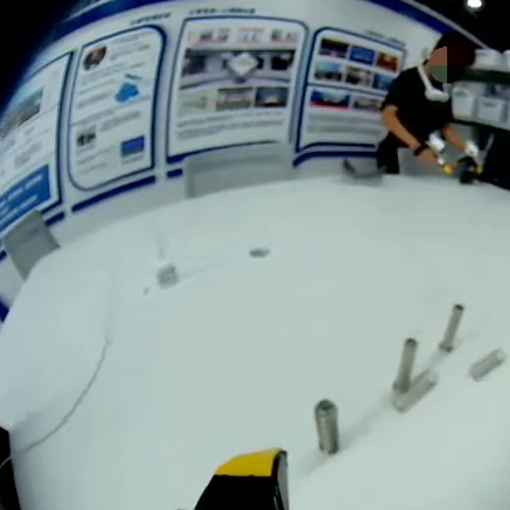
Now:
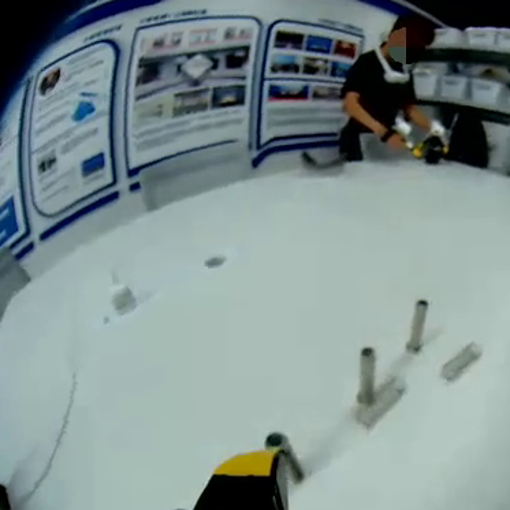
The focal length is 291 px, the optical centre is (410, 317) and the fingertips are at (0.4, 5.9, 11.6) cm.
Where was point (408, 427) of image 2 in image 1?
[437, 415]
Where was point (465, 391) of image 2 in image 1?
[490, 391]
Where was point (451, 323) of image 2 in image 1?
[484, 328]
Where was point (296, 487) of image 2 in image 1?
[331, 457]
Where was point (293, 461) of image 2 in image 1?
[334, 432]
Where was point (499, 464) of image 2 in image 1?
out of view
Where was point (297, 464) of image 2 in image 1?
[336, 435]
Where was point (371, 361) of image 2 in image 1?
[412, 351]
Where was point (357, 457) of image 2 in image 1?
[390, 437]
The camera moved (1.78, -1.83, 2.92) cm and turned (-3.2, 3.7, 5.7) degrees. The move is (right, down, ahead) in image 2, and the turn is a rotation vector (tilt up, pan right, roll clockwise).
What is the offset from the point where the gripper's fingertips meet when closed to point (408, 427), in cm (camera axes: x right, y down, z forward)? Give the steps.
In image 1: (437, 415)
Lens distortion: too large to triangulate
Estimated depth ≈ 22.6 cm
Right of the camera ≈ -0.1 cm
Down from the camera ≈ 9.1 cm
From the fingertips = (right, down, depth) - fingertips = (-0.1, 9.1, 22.6) - (0.4, 5.9, 11.6) = (-0.5, 3.2, 11.0) cm
Between the fingers? no
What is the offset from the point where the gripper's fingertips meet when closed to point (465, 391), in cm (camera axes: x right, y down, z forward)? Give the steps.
In image 1: (490, 391)
Lens distortion: small
With the camera's turn undone = (490, 391) rotated by (3.2, -3.7, -5.7) degrees = (475, 366)
Shift in y = 366 - 391 = -25 px
Pixels from centre = 366 - 317 = 49 px
Depth = (focal length × move down - pixels from centre × move ahead) / shift = (291 × (-1.83) - 49 × 2.92) / (-25) = (-532.53 - 143.08) / (-25) = -675.61 / (-25) = 27.0 cm
Right of the camera ≈ 5.3 cm
Down from the camera ≈ 7.2 cm
From the fingertips = (right, down, depth) - fingertips = (5.3, 7.2, 27.0) - (0.4, 5.9, 11.6) = (4.9, 1.3, 15.4) cm
Between the fingers? no
